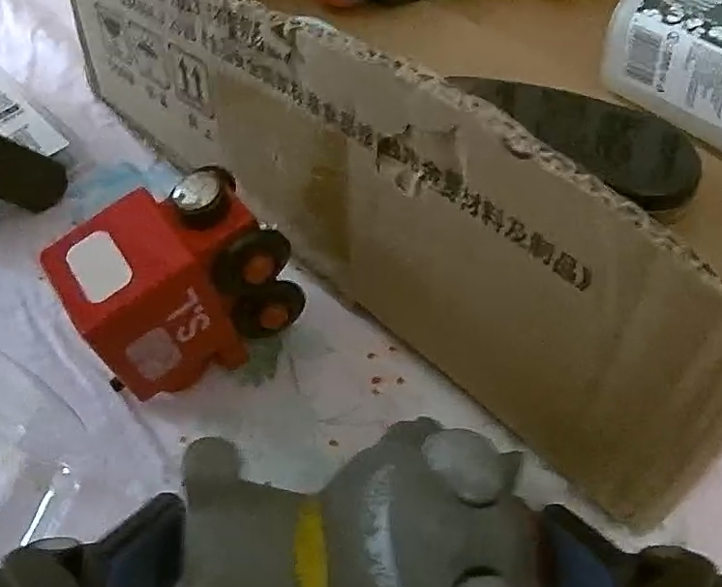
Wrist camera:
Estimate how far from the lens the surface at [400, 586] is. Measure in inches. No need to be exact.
4 in.
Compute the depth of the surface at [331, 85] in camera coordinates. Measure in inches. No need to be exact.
6 in.
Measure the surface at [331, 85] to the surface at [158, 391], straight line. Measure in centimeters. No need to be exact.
8 cm.
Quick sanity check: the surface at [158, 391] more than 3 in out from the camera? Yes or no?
Yes.
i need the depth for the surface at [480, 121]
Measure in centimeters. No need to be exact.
12 cm.
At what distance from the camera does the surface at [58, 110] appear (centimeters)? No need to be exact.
26 cm.
